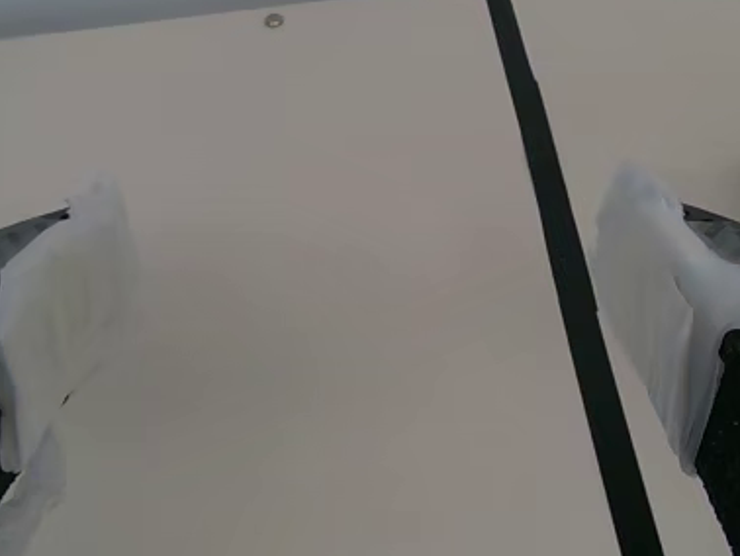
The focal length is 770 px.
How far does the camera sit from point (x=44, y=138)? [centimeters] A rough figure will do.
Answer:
52 cm
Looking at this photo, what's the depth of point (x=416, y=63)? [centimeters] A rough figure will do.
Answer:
52 cm
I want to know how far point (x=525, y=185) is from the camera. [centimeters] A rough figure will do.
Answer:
46 cm
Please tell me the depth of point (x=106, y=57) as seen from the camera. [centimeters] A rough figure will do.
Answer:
56 cm
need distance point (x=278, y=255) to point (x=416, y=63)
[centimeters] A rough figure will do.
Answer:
18 cm
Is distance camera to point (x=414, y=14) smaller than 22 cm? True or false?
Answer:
False
